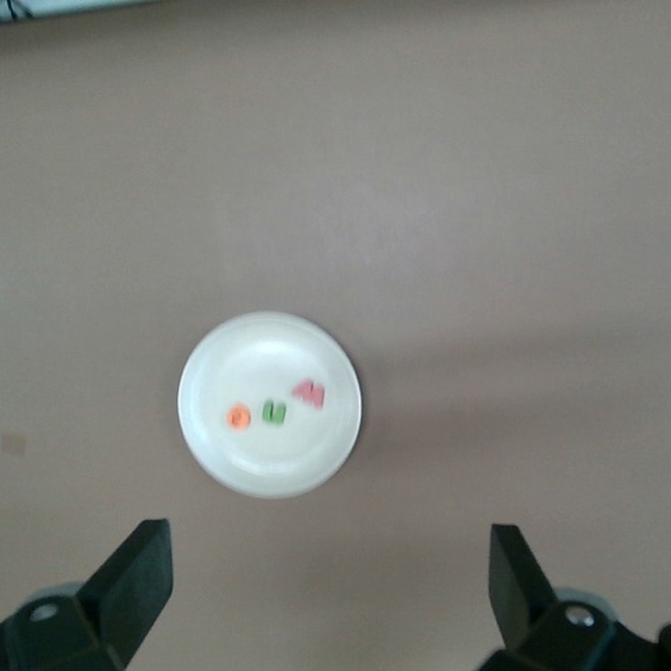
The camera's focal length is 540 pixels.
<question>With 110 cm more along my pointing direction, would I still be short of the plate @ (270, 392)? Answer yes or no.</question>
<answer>no</answer>
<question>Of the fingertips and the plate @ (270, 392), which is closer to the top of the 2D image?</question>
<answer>the plate @ (270, 392)</answer>
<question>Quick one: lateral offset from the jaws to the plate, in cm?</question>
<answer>left 9.6 cm</answer>
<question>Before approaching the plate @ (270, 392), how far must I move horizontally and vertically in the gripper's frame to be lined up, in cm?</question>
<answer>left 9.6 cm, down 5.0 cm</answer>
